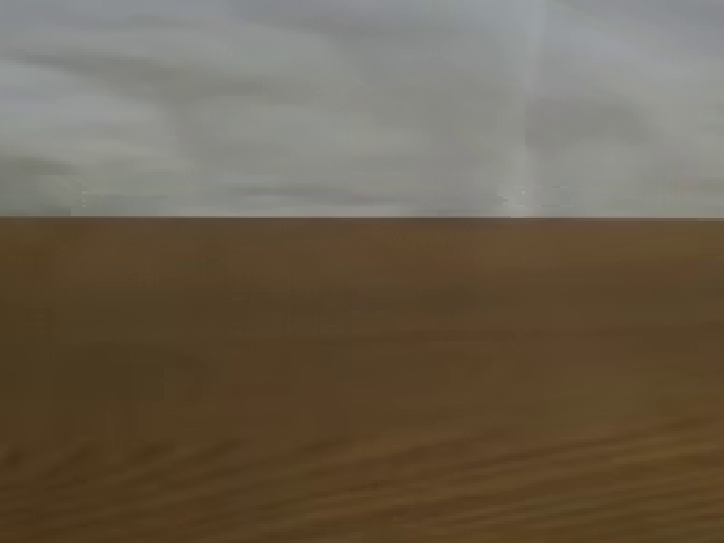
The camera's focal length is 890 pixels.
The camera is separated from the white wall near (351, 15) by 60.4 centimeters.
Of the two, pixel (446, 186) and pixel (372, 386), the one nearest the camera is pixel (372, 386).
Between pixel (1, 506) and pixel (627, 457), the one more in the foreground is pixel (1, 506).
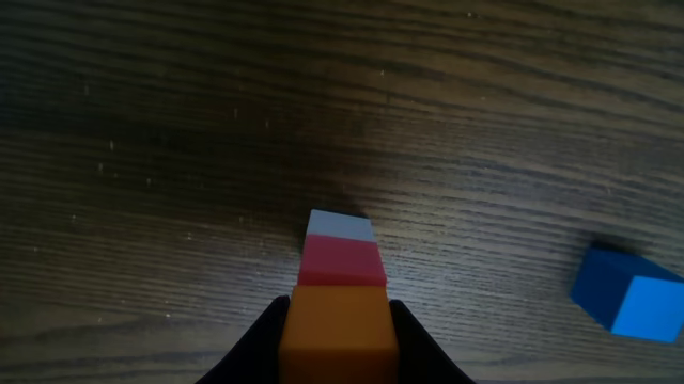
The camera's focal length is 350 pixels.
The camera is separated from pixel (390, 363) by 7.4 centimeters.
Of the two, pixel (104, 291) and the grey cube near (342, 226), the one nearest the camera is the grey cube near (342, 226).
Between the red cube near (342, 262) and pixel (117, 222), the one more in the foreground is the red cube near (342, 262).
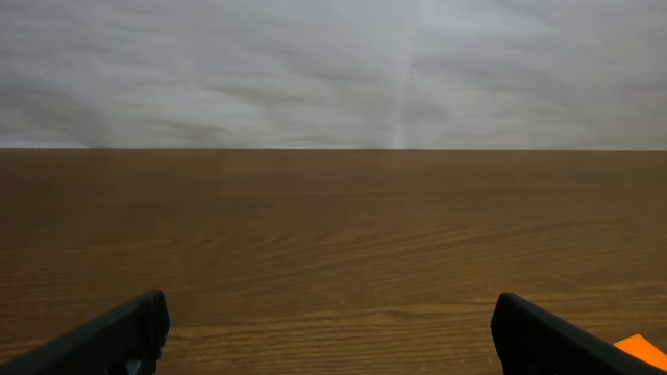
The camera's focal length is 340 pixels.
The camera is separated from pixel (279, 125) by 62.8 centimeters.
Between pixel (101, 285) and pixel (189, 148), the one more in the foreground is pixel (101, 285).
